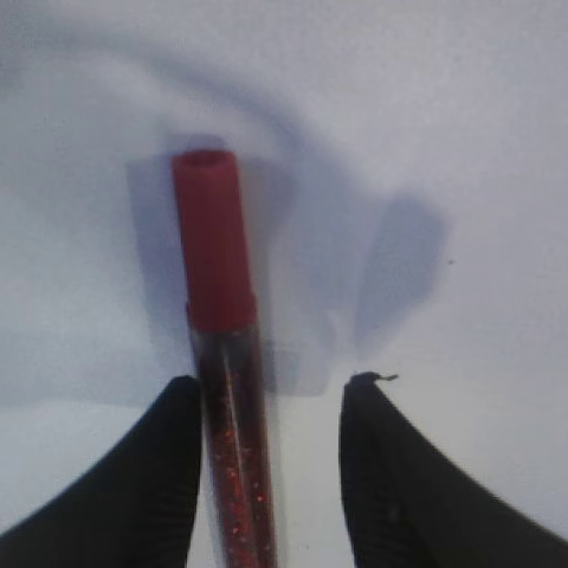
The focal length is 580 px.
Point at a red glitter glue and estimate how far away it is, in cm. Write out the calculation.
Pixel: (220, 354)
Opposite edges: (195, 363), (259, 356)
Size in the image = √((259 − 195)² + (363 − 356)²) = 64 px
Physical size ≈ 1.3 cm
Distance = focal length × physical size ÷ size in the image = 580 × 1.3 ÷ 64 = 11.8 cm
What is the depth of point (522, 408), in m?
0.14
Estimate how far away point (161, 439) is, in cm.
9.2
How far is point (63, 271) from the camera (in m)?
0.11
